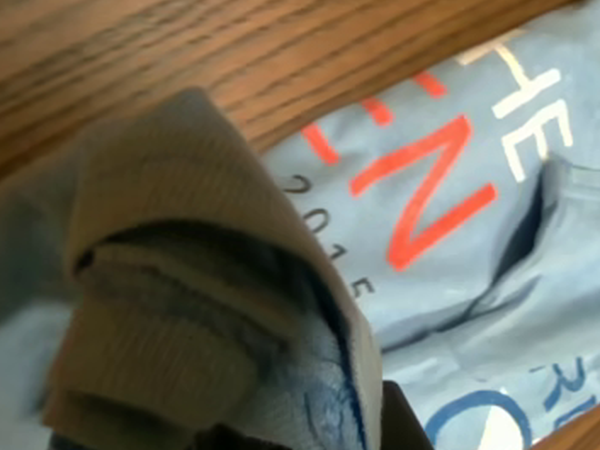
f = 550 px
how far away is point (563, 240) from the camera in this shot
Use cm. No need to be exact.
Depth: 22cm.
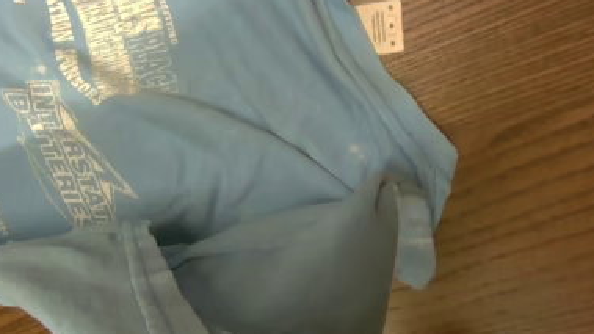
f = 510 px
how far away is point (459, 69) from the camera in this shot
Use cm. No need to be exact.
Depth: 27cm.
